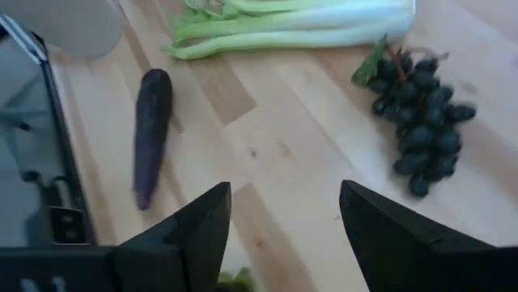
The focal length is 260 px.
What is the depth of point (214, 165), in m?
0.295
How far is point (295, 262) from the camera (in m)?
0.241
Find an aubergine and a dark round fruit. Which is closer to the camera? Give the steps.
Aubergine: pixel (154, 106), depth ≈ 30.2 cm
Dark round fruit: pixel (419, 183), depth ≈ 22.8 cm
Depths: 22.8 < 30.2
Closer: dark round fruit
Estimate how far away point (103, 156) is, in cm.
33.1
